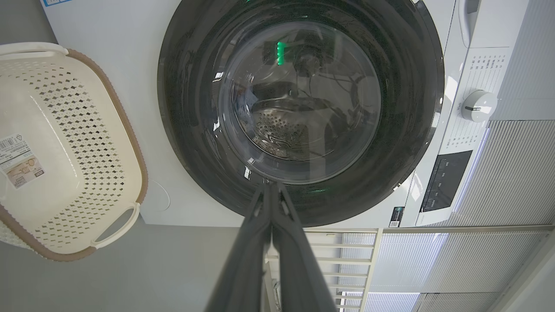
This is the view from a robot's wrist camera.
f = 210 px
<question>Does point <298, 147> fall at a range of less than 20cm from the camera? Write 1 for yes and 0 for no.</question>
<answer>0</answer>
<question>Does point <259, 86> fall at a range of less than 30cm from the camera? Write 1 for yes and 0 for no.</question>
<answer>0</answer>
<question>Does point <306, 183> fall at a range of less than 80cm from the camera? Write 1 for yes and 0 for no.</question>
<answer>1</answer>
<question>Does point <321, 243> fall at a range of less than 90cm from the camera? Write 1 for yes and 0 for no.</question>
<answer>0</answer>
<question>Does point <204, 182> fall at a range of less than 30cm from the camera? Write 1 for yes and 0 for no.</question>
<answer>0</answer>
